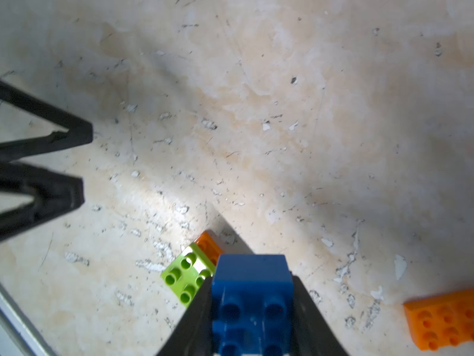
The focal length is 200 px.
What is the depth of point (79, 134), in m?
0.15
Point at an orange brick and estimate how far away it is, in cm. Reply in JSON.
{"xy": [455, 318], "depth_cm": 15.8}
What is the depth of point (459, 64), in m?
0.16
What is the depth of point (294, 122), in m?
0.18
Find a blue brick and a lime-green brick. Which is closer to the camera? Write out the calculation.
Blue brick: at (251, 283), depth ≈ 7.3 cm
Lime-green brick: at (188, 270), depth ≈ 14.5 cm
Compare the depths: 7.3 < 14.5
Closer: blue brick
